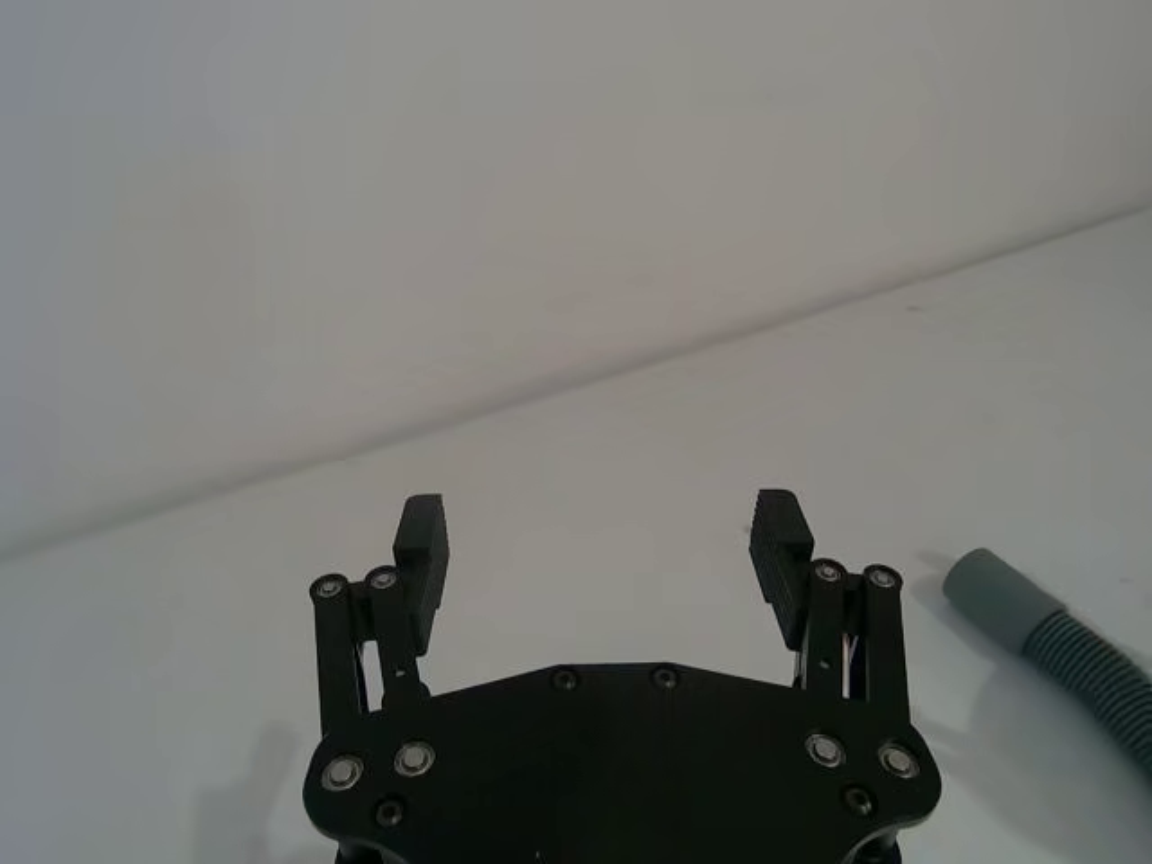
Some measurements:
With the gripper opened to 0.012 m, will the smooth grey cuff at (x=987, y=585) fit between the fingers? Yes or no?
No
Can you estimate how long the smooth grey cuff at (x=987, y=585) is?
About 0.037 m
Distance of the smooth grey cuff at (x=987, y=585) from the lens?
About 0.281 m
